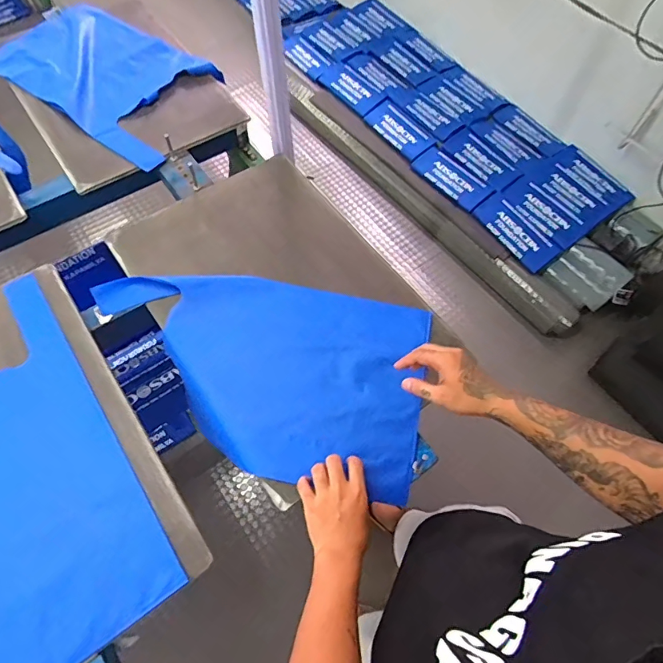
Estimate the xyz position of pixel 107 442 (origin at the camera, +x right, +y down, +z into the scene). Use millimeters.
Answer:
(-335, 165, 681)

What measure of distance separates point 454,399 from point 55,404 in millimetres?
600

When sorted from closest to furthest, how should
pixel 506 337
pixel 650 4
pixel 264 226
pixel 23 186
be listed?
pixel 264 226
pixel 23 186
pixel 650 4
pixel 506 337

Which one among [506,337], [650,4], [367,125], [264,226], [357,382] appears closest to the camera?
[357,382]

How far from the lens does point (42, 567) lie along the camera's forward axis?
0.605 metres

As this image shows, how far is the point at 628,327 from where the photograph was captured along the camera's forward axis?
5.625ft

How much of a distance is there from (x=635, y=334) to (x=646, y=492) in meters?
1.524

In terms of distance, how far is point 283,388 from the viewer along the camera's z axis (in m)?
0.729

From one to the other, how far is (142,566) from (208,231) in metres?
0.562

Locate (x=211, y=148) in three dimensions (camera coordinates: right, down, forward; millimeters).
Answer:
(-284, -432, 1075)

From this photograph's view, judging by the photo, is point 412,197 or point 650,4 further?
point 412,197

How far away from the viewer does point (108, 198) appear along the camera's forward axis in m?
0.955

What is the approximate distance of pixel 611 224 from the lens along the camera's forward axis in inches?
72.63

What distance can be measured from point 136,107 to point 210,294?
1.723 feet

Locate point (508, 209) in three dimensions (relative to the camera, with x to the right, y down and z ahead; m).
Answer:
(0.694, -0.477, 1.782)

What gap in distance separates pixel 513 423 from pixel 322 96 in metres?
1.922

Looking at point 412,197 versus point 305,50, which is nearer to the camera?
point 412,197

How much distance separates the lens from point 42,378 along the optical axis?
2.383 ft

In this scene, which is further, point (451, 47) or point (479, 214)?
point (451, 47)

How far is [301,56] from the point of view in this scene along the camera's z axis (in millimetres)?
2113

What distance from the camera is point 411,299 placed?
80.7cm

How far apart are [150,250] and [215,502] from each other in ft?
2.952

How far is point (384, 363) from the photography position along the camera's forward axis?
743 millimetres
